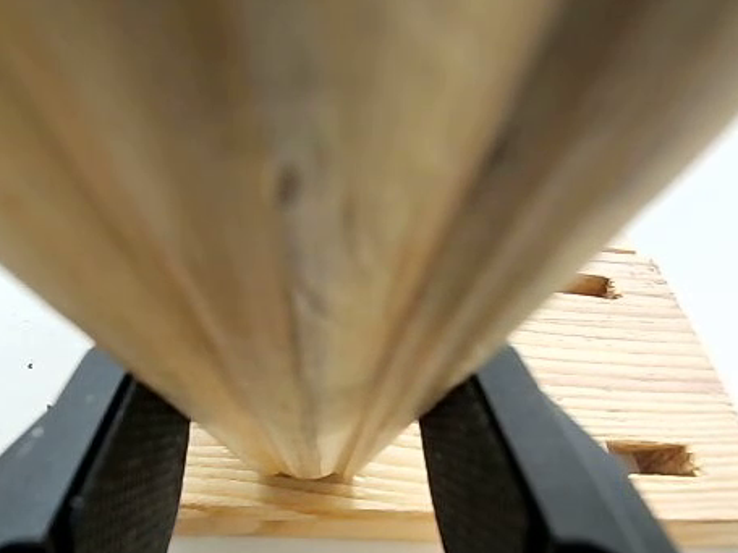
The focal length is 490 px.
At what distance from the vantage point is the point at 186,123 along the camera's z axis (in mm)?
39

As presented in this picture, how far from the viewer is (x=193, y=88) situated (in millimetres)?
37

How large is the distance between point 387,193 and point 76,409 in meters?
0.050

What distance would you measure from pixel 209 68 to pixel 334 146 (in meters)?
0.011

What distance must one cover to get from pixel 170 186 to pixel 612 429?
0.153 m

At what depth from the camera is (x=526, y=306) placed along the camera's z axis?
6.3 cm

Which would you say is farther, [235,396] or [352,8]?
[235,396]

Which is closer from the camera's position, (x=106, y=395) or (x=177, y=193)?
(x=177, y=193)

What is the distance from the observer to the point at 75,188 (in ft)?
0.136

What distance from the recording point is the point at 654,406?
160mm

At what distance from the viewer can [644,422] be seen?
156mm

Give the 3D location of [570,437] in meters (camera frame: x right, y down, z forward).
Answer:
(0.025, 0.020, 0.064)

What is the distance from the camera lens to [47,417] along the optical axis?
0.060m

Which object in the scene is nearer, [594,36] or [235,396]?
[594,36]

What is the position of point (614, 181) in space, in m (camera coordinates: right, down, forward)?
(0.023, -0.009, 0.049)

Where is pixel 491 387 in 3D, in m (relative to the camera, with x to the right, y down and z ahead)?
(0.017, 0.015, 0.069)

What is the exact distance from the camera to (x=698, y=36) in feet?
0.132

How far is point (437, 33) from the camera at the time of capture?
3.6 cm

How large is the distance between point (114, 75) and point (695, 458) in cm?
18.2

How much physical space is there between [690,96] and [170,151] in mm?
43

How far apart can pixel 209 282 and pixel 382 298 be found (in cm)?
1.9
